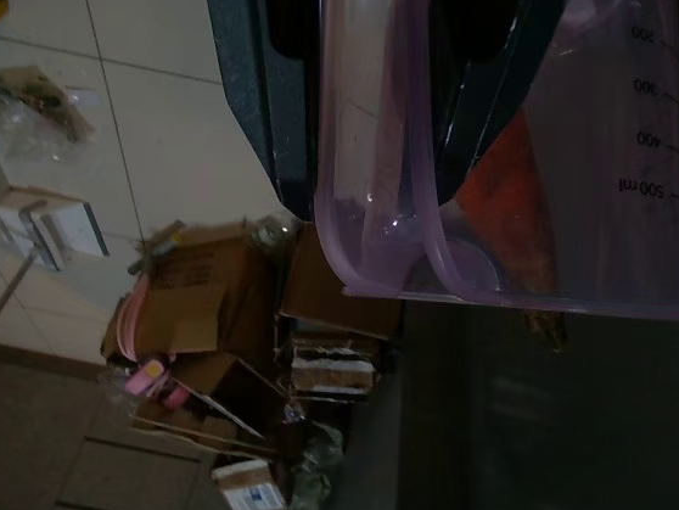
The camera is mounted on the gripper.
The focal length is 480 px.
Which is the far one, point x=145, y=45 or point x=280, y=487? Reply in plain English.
Point x=280, y=487 is farther.
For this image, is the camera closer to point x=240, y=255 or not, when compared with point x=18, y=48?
no
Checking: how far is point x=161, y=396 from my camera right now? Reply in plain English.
Somewhere near 41.5 inches.
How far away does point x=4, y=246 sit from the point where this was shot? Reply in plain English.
44.8 inches.
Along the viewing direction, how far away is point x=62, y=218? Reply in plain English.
Depth: 44.0 inches.
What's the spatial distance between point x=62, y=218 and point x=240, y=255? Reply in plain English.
Looks like 17.5 inches.
